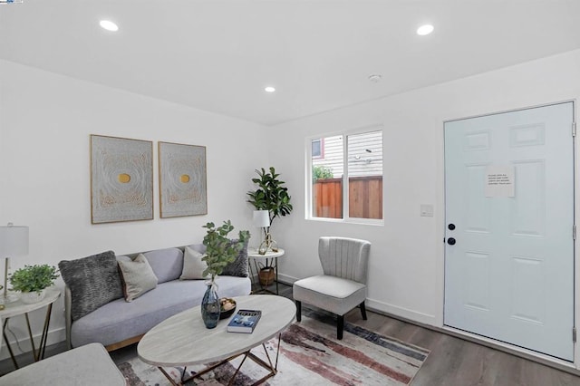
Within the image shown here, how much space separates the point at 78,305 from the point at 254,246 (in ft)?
8.02

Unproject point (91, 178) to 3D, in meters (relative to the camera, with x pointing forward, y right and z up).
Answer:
(2.78, -1.98, 0.15)

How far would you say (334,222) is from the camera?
3.71 metres

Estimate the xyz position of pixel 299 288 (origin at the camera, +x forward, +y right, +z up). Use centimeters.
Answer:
(298, 10, -102)

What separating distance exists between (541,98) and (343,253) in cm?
226

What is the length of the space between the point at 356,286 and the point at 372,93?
6.89 ft

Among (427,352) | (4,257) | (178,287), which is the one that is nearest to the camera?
(4,257)

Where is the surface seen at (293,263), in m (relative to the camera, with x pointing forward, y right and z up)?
(4.22, 0.05, -1.06)

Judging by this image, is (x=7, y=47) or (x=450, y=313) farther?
(x=450, y=313)

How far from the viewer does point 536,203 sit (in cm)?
233

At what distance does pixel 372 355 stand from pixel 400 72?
2523 millimetres

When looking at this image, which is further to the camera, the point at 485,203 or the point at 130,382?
the point at 485,203

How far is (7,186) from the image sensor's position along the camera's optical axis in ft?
7.70

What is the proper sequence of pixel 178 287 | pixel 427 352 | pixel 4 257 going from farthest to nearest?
pixel 178 287
pixel 427 352
pixel 4 257

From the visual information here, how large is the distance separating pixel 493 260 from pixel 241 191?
124 inches

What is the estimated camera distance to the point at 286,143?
4.32 m

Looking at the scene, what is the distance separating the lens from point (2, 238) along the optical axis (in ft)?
6.57

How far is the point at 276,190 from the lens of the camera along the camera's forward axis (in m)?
4.12

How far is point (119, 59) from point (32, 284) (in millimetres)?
1877

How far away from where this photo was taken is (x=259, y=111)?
3807mm

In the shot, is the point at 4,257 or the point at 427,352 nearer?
the point at 4,257

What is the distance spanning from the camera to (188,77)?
2.67m

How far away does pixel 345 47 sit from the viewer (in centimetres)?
213
